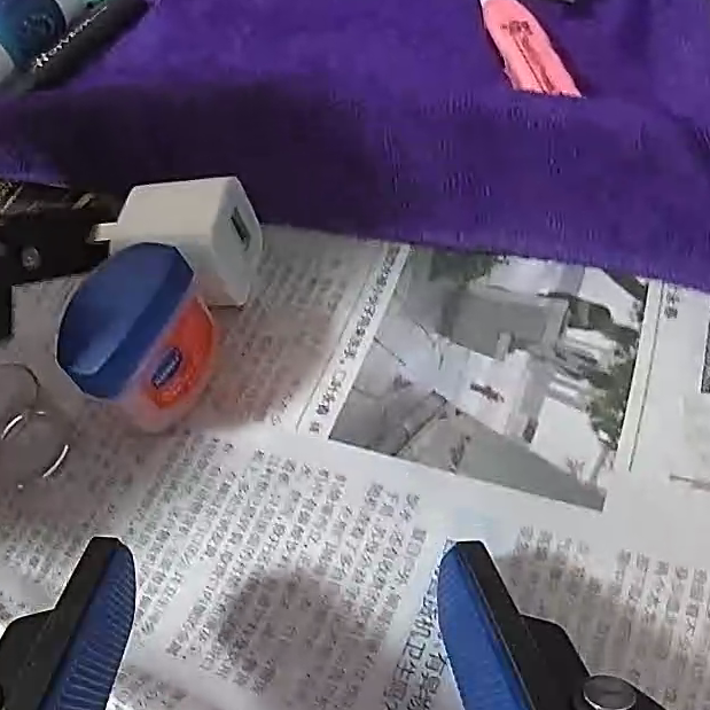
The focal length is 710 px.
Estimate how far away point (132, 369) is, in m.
0.143
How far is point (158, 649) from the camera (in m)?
0.134
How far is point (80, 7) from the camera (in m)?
0.285
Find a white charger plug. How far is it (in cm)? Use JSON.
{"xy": [205, 218], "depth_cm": 16.3}
